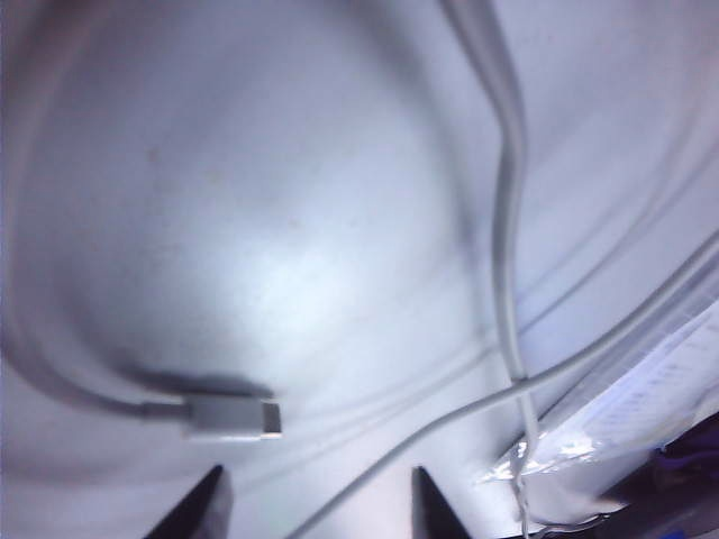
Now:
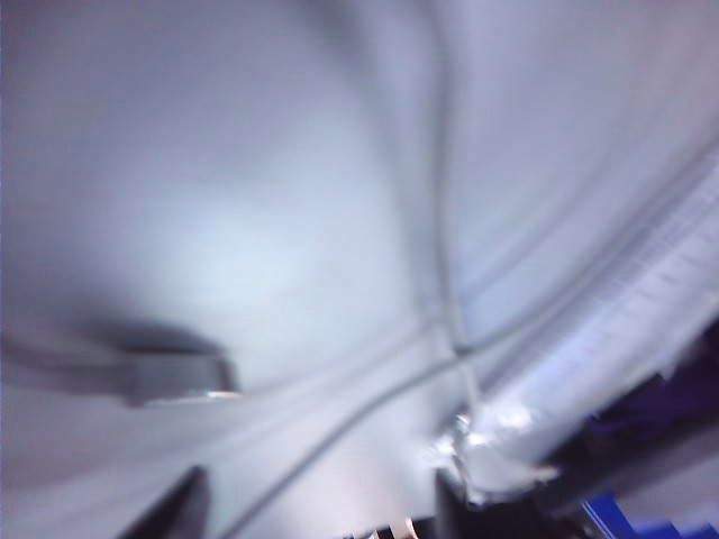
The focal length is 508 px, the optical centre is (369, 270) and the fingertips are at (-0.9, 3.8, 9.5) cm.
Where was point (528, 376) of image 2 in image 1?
[587, 404]
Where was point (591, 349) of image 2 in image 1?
[653, 379]
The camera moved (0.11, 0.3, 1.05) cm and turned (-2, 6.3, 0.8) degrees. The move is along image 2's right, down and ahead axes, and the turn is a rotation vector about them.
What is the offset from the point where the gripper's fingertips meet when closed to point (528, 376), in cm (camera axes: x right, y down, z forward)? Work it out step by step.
Same point in image 1: (587, 404)
Lens distortion: small
Without the rotation = (587, 404) rotated by (2, -6.3, -0.8) degrees = (524, 378)
Disparity in x = 524 - 528 = -4 px, too small to triangulate
Estimated depth ≈ 21.0 cm
Right of the camera = (x - centre x) · depth / focal length = (528 - 369) · 21.0 / 508 = 6.6 cm
Down from the camera = (y - centre y) · depth / focal length = (376 - 270) · 21.0 / 508 = 4.4 cm
Offset = (right, down, depth) - fingertips = (6.6, 4.4, 21.0) - (-0.9, 3.8, 9.5) = (7.5, 0.6, 11.5) cm
Would closing now pinch that exact spot? no
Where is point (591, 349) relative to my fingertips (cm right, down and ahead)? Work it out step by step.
Same point in image 1: (653, 379)
Lens distortion: small
Without the rotation = (653, 379) rotated by (2, -6.3, -0.8) degrees = (583, 352)
Disparity in x = 583 - 591 = -8 px, too small to triangulate
Estimated depth ≈ 22.1 cm
Right of the camera = (x - centre x) · depth / focal length = (591 - 369) · 22.1 / 508 = 9.7 cm
Down from the camera = (y - centre y) · depth / focal length = (349 - 270) · 22.1 / 508 = 3.4 cm
Offset = (right, down, depth) - fingertips = (9.7, 3.4, 22.1) - (-0.9, 3.8, 9.5) = (10.6, -0.4, 12.6) cm
Would closing now pinch that exact spot? no
